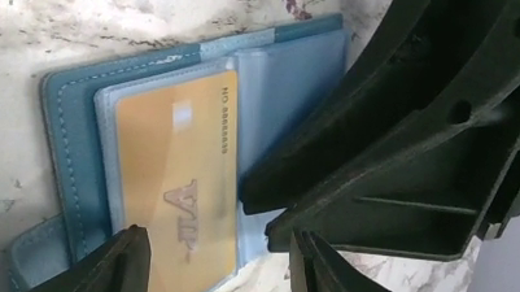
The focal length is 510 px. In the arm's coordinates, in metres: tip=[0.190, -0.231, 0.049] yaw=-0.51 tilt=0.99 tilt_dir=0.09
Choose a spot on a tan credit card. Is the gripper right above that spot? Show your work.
Tan credit card: pixel (175, 131)
Spot straight below the gripper: (146, 213)
Offset right in the picture ≈ 0.014 m
Offset up in the picture ≈ 0.025 m
Picture right, in the arm's axes = (cos(yaw), sin(yaw)) = (cos(-0.51), sin(-0.51)) = (0.873, -0.488)
Picture up, in the arm's axes = (-sin(yaw), cos(yaw)) = (0.488, 0.873)
Move = offset right · picture right + offset up · picture up = 0.014 · (0.873, -0.488) + 0.025 · (0.488, 0.873) = (0.024, 0.015) m
Target = tip + move = (0.190, -0.231) + (0.024, 0.015) = (0.214, -0.216) m
Length of the move = √(0.024² + 0.015²) = 0.028 m
Lined up (within 0.02 m)? 0.028 ≥ 0.02, so no
